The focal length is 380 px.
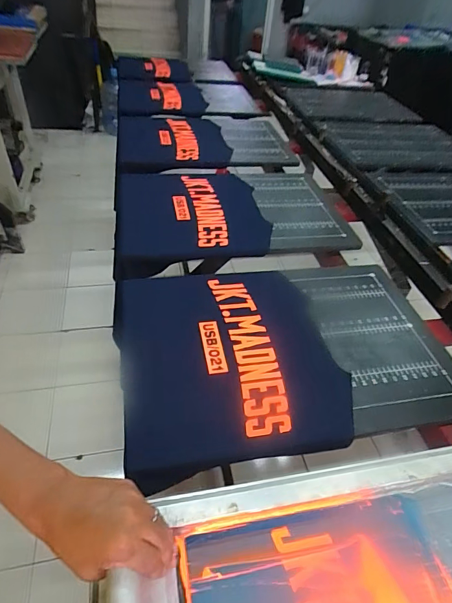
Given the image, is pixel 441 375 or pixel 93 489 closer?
pixel 93 489

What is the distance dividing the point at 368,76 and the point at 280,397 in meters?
1.951

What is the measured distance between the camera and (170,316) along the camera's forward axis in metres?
0.732

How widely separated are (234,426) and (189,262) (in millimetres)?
428

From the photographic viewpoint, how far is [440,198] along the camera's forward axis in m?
1.150

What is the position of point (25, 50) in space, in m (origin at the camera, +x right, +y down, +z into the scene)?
(-0.840, -1.048, 1.582)

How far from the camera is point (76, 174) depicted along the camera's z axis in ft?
7.983

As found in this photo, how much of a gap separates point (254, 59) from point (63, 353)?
1606 millimetres

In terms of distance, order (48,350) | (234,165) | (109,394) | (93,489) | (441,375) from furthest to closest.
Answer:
(48,350), (109,394), (234,165), (441,375), (93,489)

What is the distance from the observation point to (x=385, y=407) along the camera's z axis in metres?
0.620

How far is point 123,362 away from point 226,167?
0.747 meters

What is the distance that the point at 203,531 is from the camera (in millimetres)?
465

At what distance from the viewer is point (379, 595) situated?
43.8 centimetres

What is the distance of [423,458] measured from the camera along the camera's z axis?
532mm

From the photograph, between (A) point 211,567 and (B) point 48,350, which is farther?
(B) point 48,350

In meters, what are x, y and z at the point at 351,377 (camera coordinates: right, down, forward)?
(0.216, 0.131, 0.651)

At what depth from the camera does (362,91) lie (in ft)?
6.278

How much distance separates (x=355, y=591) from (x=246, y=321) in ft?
1.399

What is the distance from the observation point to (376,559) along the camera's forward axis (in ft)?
1.518

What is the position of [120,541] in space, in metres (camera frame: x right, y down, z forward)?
(-0.091, 0.207, 0.326)

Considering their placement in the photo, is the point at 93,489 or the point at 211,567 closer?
the point at 93,489

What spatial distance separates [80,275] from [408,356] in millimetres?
1613

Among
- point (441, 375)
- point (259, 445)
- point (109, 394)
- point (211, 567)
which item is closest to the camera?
point (211, 567)
